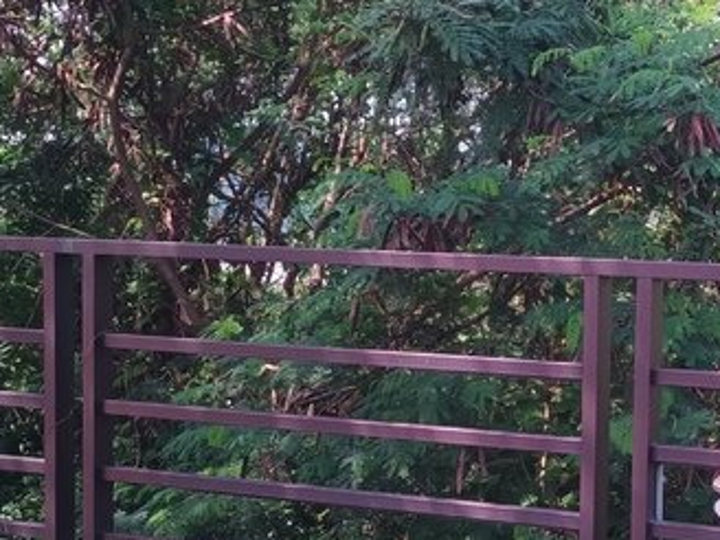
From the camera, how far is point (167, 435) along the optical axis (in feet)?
26.2

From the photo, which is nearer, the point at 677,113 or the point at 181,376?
the point at 677,113

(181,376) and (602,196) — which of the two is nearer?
(602,196)

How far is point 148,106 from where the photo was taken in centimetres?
857

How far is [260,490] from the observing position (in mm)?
5779

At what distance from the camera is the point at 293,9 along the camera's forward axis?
326 inches

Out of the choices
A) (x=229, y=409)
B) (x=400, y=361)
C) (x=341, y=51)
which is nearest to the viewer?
(x=400, y=361)

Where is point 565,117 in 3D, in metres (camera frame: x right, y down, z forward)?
(0.75, -0.56, 6.35)

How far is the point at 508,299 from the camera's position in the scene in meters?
6.61

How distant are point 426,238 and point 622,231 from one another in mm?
727

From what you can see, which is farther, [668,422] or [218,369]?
[218,369]

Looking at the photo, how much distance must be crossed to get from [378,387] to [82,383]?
1.08 m

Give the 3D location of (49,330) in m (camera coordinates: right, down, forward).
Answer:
(-1.06, 0.21, 6.18)

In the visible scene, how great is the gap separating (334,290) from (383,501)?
4.57 ft

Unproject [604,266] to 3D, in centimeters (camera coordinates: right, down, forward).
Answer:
(70, -1, 490)

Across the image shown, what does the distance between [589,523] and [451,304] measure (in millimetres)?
1759

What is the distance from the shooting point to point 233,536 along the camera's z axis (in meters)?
6.99

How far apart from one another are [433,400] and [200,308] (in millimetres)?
2355

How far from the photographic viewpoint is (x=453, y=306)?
6.69 m

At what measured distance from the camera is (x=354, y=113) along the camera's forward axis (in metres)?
7.44

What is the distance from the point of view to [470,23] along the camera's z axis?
6.28m

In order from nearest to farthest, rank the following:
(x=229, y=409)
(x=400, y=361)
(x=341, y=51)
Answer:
(x=400, y=361) → (x=229, y=409) → (x=341, y=51)

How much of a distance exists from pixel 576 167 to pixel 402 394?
105 cm
